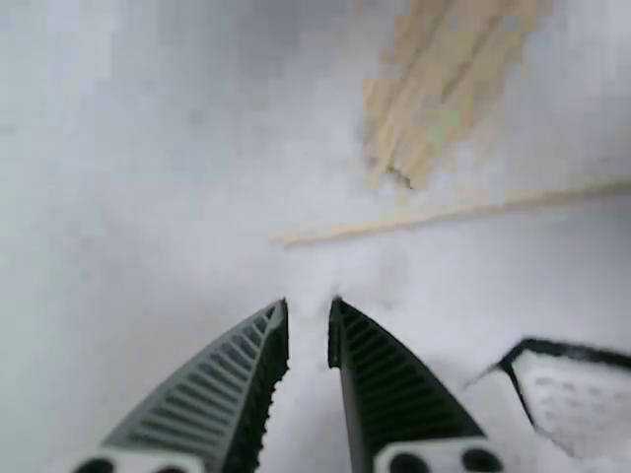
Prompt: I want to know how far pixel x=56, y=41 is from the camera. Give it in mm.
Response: roughly 208 millimeters

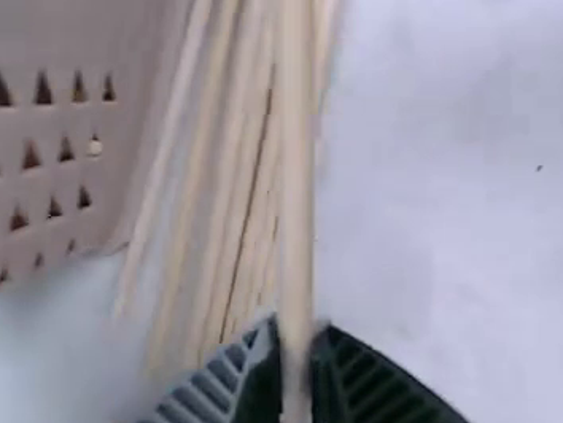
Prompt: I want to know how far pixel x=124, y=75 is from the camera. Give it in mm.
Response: roughly 206 millimeters

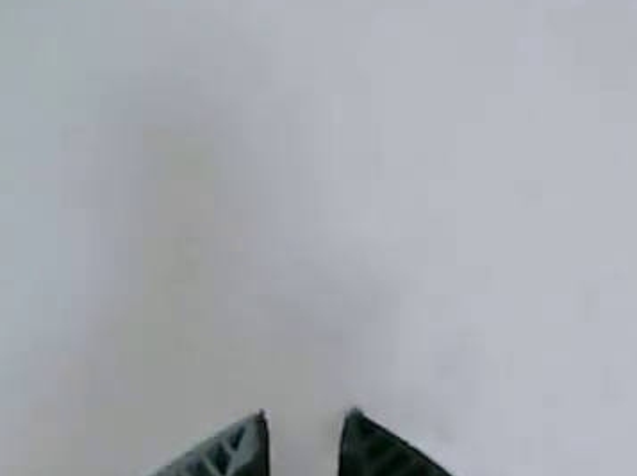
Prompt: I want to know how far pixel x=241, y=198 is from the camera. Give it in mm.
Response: roughly 216 millimeters

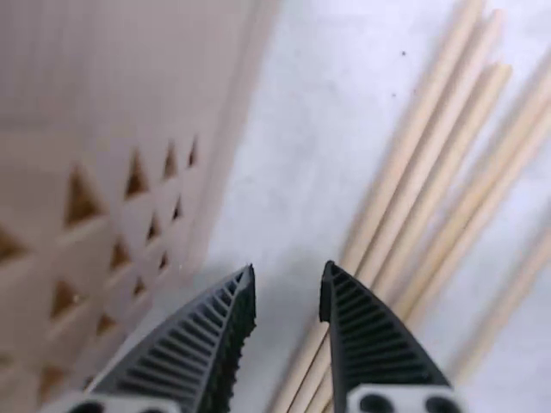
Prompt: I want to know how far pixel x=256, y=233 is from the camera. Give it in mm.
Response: roughly 144 millimeters

